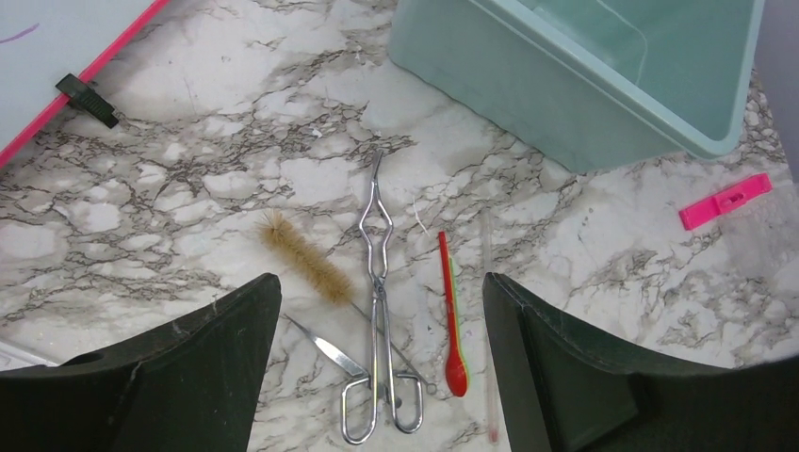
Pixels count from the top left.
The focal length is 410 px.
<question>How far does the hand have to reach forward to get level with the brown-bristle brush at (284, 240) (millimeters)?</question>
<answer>124 mm.</answer>
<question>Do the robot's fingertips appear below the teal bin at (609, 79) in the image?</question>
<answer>Yes.</answer>
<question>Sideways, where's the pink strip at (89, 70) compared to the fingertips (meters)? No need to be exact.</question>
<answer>Left: 0.20 m.</answer>
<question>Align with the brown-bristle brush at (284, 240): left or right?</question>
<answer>Left.</answer>
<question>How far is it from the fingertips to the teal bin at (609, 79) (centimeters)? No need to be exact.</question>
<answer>23 cm.</answer>
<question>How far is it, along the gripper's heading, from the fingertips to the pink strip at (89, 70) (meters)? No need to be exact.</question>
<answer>0.18 m.</answer>
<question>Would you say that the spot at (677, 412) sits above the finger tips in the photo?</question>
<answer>No.</answer>
